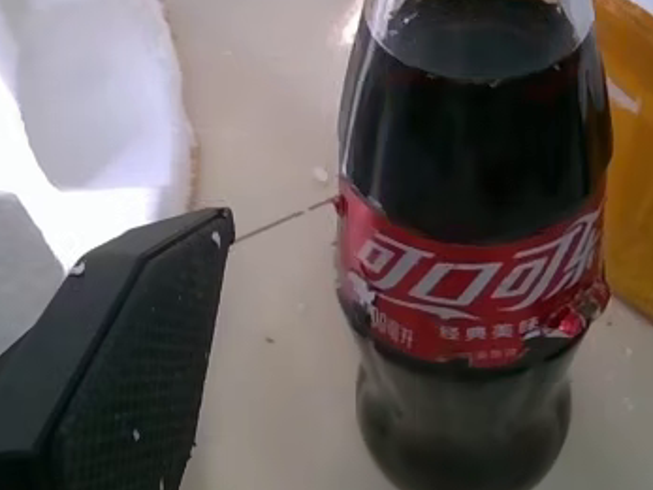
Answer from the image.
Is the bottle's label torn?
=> Yes, it's torn in places.
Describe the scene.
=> A bottle of dark cola with a worn red label and white Chinese lettering stands on a pale surface. A black gripper finger reaches in from the lower left, with something white behind it. Part of an orange-yellow object shows at the right edge.
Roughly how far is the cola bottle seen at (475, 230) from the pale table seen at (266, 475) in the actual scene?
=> It comes to 115 millimetres.
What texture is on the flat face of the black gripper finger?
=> Grid
